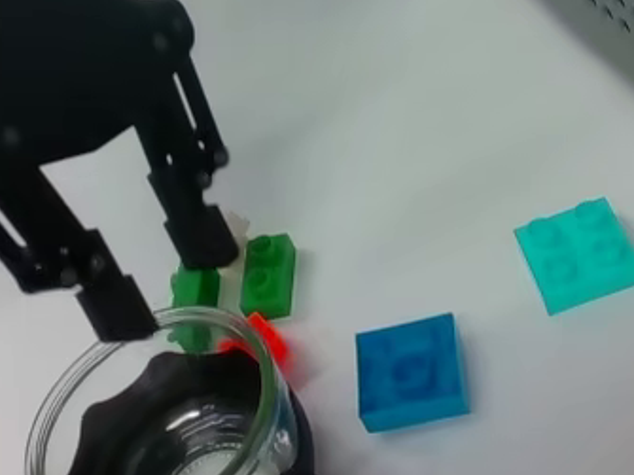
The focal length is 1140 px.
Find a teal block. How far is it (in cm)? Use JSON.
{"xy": [580, 254], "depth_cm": 36.2}
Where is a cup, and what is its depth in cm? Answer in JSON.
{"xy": [173, 439], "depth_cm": 36.2}
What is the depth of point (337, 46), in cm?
50.6
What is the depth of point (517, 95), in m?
0.441
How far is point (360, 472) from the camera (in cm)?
34.4
